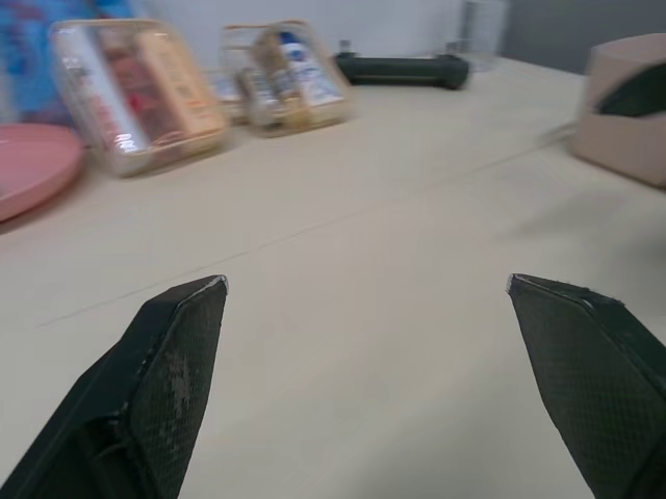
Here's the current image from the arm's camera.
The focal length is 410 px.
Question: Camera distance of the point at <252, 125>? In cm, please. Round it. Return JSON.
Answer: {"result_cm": 48}

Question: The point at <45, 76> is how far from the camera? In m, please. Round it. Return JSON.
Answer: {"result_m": 0.39}

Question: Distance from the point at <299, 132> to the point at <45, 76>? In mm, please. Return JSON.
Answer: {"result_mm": 253}

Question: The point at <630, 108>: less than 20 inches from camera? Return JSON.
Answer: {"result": true}

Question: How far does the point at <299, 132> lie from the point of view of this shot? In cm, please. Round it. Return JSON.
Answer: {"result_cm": 47}

